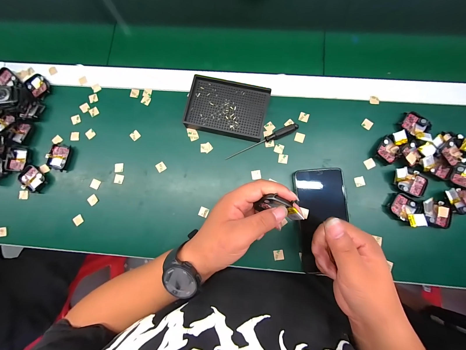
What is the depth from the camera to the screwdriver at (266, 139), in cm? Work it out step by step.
Edge pixels: (225, 158), (298, 127)
Physical size parallel to the image plane ≈ 13.7 cm
Size in pixels = √((298 − 225)² + (158 − 127)²) = 79 px
Focal length ≈ 200 px
Depth = focal length × physical size / size in pixels = 200 × 13.7 / 79 = 34.7 cm
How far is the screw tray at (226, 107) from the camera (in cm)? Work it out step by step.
Edge pixels: (187, 100), (265, 115)
Physical size parallel to the image plane ≈ 13.9 cm
Size in pixels = √((265 − 187)² + (115 − 100)²) = 79 px
Depth = focal length × physical size / size in pixels = 200 × 13.9 / 79 = 35.2 cm
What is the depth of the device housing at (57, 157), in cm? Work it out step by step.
Edge pixels: (60, 144), (60, 171)
Physical size parallel to the image plane ≈ 4.9 cm
Size in pixels = 171 − 144 = 27 px
Depth = focal length × physical size / size in pixels = 200 × 4.9 / 27 = 36.3 cm
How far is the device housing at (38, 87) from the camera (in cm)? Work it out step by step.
Edge pixels: (31, 76), (45, 95)
Physical size parallel to the image plane ≈ 4.5 cm
Size in pixels = √((45 − 31)² + (95 − 76)²) = 24 px
Depth = focal length × physical size / size in pixels = 200 × 4.5 / 24 = 37.5 cm
